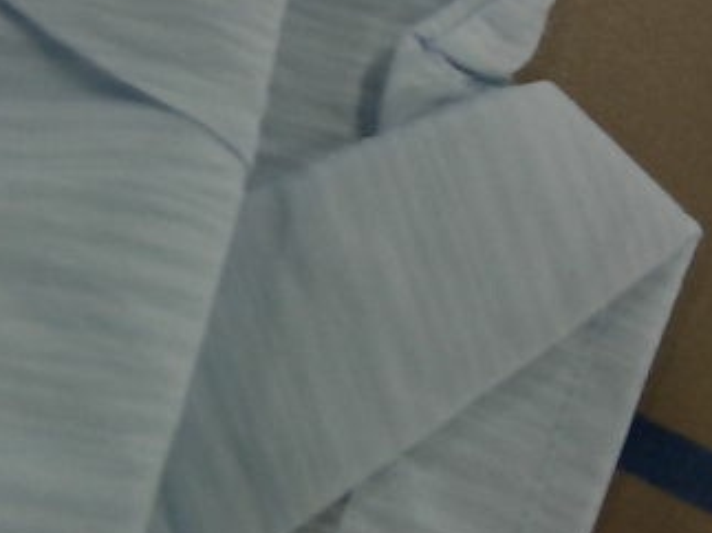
Determine whether the surface at column 380, row 289 or the surface at column 36, row 432 is closer to the camera.
Answer: surface at column 36, row 432
Depth estimate for the surface at column 87, row 432, please. I need it in inches. Just the number.
Answer: 5.4
I want to know how far the surface at column 336, row 481 is from the surface at column 243, row 344. I need it in inches. Just the number.
Answer: 1.0
Give the depth of the surface at column 243, row 344 relative to the camera. I need it in inches. Just the number.
Answer: 6.2
What's the distance from my viewpoint to the surface at column 336, row 481? I need it in inches. Just the number.
Answer: 6.3
What depth does the camera see the surface at column 538, row 60 at? I need it in inches. Just the number.
Answer: 7.0
Q: distance between the surface at column 455, row 170 and the surface at column 380, row 289? I need it in inches. Just the number.
Answer: 0.9
